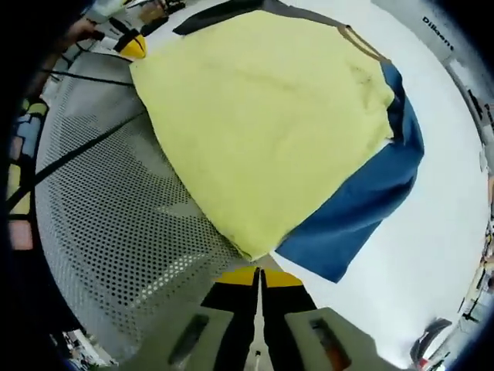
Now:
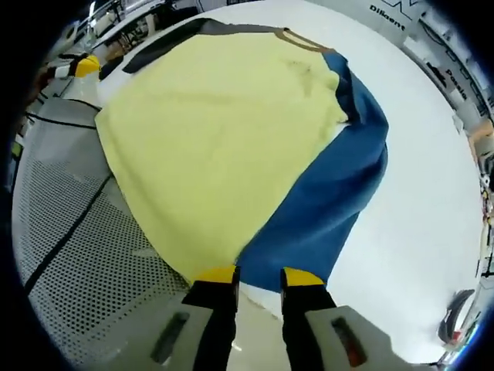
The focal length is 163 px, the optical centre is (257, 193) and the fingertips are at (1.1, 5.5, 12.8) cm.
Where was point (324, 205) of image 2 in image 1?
[356, 209]
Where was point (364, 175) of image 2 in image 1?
[393, 191]
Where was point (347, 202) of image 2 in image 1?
[374, 210]
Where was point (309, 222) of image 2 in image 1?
[341, 221]
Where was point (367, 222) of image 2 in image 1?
[384, 231]
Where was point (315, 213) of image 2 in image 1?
[347, 214]
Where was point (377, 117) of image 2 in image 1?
[417, 143]
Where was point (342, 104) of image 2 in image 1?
[391, 121]
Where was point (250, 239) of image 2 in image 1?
[297, 224]
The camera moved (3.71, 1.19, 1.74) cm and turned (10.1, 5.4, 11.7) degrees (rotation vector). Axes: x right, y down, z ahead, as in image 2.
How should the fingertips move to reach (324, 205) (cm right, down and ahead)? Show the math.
In image 1: (356, 209)
Lens distortion: too large to triangulate
Depth by eye ~ 13.9 cm
Right of the camera ~ 6.1 cm
Down from the camera ~ 1.1 cm
From the fingertips = (right, down, depth) - fingertips = (6.1, 1.1, 13.9) - (1.1, 5.5, 12.8) = (5.0, -4.4, 1.1) cm
Would the fingertips close on that exact spot? no
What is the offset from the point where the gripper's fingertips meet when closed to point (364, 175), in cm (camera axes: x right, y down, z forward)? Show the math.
In image 1: (393, 191)
Lens distortion: too large to triangulate
Depth by eye ~ 13.8 cm
Right of the camera ~ 10.8 cm
Down from the camera ~ -1.8 cm
From the fingertips = (right, down, depth) - fingertips = (10.8, -1.8, 13.8) - (1.1, 5.5, 12.8) = (9.7, -7.3, 1.0) cm
Would the fingertips close on that exact spot? no
